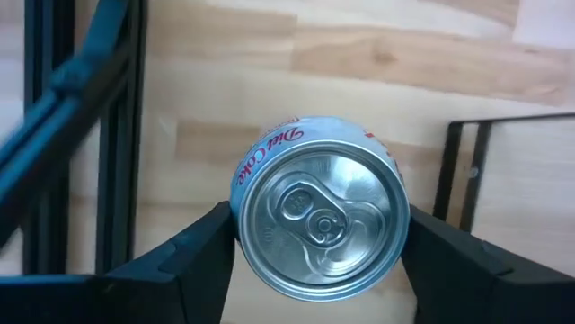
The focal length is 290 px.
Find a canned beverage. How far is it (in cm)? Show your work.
Position in the image: (318, 199)
Edge pixels: (292, 119), (346, 297)
Apparent size = sqrt((346 - 292)^2 + (297 - 119)^2) = 186 px
Real size: about 6.1 cm
Depth = focal length * real size / apparent size = 290 * 6.1 / 186 = 9.5 cm
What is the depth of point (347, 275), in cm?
9.3
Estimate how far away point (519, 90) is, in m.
0.228
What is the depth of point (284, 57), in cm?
22.7
